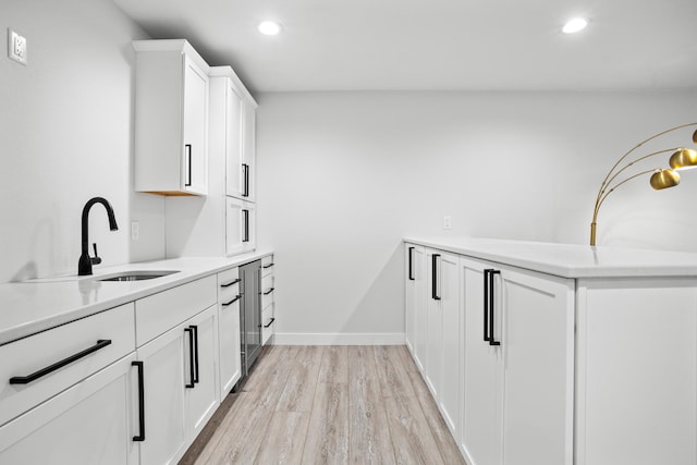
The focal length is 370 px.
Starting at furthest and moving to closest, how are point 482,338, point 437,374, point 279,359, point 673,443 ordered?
point 279,359 > point 437,374 > point 482,338 > point 673,443

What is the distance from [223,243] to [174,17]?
4.73 ft

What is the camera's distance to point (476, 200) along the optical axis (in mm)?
3475

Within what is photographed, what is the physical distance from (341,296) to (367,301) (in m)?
0.25

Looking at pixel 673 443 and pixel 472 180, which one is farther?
pixel 472 180

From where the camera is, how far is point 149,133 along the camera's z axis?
222cm

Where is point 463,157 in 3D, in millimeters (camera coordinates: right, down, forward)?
(1083, -709, 3471)

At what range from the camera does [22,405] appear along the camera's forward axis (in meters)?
0.75

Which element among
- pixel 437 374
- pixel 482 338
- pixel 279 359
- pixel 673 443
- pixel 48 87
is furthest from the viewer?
pixel 279 359

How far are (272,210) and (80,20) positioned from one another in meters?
1.92

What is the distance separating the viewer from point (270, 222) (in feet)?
11.1

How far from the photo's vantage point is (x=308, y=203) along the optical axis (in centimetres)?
341

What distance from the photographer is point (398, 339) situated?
11.1ft

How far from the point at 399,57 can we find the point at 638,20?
152 cm

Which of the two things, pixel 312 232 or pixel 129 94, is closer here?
pixel 129 94

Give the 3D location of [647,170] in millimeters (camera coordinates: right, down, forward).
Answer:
(2829, -587, 3482)

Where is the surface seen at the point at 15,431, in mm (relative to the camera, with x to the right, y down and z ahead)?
(-662, 397, 732)

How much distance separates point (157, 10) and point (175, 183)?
102 centimetres

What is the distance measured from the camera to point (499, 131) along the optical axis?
3471mm

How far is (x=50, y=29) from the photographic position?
62.7 inches

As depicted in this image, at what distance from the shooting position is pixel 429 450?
68.1 inches

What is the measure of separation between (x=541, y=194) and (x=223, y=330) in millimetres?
3043
